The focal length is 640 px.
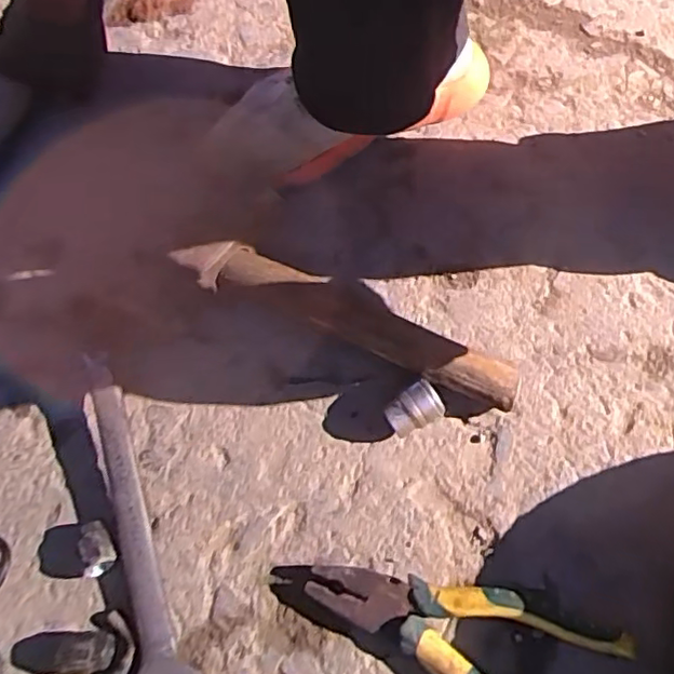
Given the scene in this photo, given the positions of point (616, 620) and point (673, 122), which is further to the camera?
point (673, 122)

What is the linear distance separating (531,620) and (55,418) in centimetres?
35.1

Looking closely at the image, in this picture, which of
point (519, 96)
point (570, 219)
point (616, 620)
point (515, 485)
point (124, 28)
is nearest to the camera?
point (616, 620)

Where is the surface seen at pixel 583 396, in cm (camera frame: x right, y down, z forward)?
(18.5, 4.1, 47.9)

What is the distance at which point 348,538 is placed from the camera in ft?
1.521

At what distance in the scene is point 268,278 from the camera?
50.5 centimetres

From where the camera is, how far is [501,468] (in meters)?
0.468

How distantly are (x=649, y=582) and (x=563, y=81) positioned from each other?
0.445m

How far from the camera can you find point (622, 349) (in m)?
0.488

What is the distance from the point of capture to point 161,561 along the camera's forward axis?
468mm

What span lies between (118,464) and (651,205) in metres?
0.465

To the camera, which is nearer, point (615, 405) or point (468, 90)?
point (615, 405)

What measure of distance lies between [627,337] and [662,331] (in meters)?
0.030

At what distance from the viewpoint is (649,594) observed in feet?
1.368

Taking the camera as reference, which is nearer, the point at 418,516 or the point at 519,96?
the point at 418,516

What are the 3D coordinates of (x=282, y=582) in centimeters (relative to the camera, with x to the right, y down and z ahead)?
(-2.9, 14.6, 45.9)

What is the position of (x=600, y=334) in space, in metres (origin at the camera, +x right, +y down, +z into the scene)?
(0.208, -0.004, 0.495)

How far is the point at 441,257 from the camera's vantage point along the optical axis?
0.535 m

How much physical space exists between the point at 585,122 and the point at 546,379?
10.47 inches

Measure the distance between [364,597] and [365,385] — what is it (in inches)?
5.34

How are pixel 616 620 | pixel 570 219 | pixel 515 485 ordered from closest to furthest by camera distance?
1. pixel 616 620
2. pixel 515 485
3. pixel 570 219

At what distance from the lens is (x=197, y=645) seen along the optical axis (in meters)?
0.453

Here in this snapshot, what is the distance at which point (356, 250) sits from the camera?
0.543m
